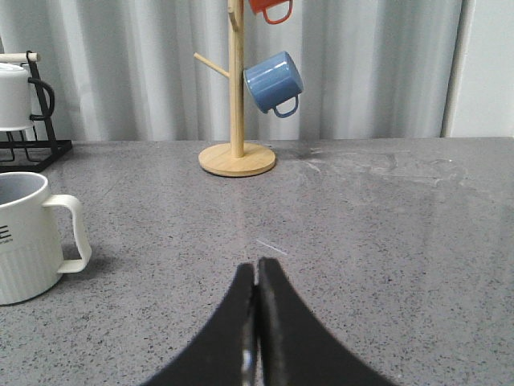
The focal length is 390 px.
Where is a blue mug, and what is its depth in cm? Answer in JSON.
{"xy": [274, 82], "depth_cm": 55.2}
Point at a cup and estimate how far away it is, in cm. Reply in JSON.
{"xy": [33, 263], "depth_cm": 34.4}
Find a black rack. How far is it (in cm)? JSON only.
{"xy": [22, 154], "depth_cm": 69.7}
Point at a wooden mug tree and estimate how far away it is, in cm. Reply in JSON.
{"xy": [238, 158], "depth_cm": 63.5}
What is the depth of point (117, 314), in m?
0.335
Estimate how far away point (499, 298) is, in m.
0.343
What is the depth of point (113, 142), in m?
0.765
